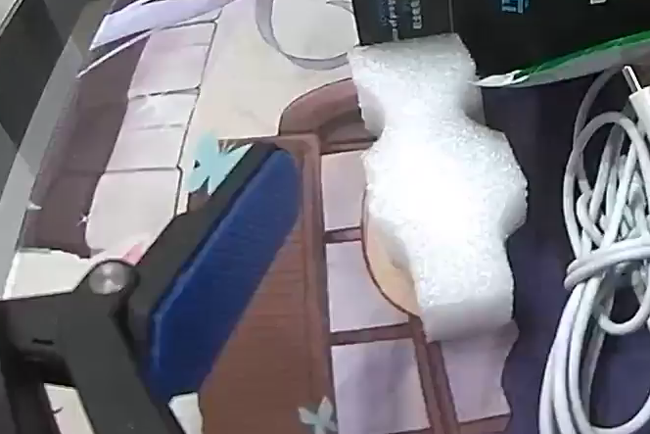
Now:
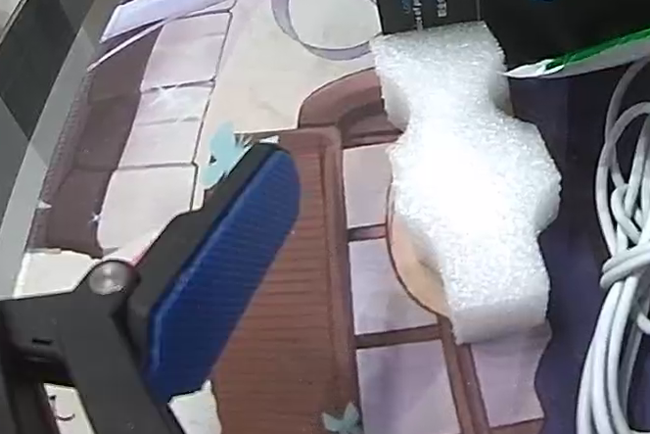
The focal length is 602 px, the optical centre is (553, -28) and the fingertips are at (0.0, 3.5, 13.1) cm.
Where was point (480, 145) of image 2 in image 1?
[451, 152]
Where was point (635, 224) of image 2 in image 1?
[599, 228]
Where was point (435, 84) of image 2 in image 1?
[409, 94]
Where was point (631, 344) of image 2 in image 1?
[594, 344]
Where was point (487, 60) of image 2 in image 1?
[459, 70]
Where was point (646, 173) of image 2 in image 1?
[611, 179]
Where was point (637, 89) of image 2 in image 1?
[604, 99]
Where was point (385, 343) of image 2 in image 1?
[358, 340]
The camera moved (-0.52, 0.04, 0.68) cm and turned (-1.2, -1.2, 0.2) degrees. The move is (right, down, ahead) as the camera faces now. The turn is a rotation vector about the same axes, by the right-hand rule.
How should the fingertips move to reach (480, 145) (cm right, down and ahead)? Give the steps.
In image 1: (451, 152)
Lens distortion: too large to triangulate
Estimated depth ≈ 14.6 cm
Right of the camera = (x − centre x) × depth ÷ focal length = (480 − 553) × 14.6 ÷ 602 = -1.8 cm
Down from the camera = (y − centre y) × depth ÷ focal length = (145 − (-28)) × 14.6 ÷ 602 = 4.2 cm
From the fingertips = (right, down, depth) − fingertips = (-1.8, 4.2, 14.6) − (0.0, 3.5, 13.1) = (-1.8, 0.7, 1.5) cm
Would closing now pinch that exact spot? maybe
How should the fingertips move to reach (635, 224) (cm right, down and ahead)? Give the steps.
In image 1: (599, 228)
Lens distortion: too large to triangulate
Estimated depth ≈ 14.3 cm
Right of the camera ≈ 2.1 cm
Down from the camera ≈ 6.4 cm
From the fingertips = (right, down, depth) − fingertips = (2.1, 6.4, 14.3) − (0.0, 3.5, 13.1) = (2.1, 2.9, 1.2) cm
Would closing now pinch that exact spot? no
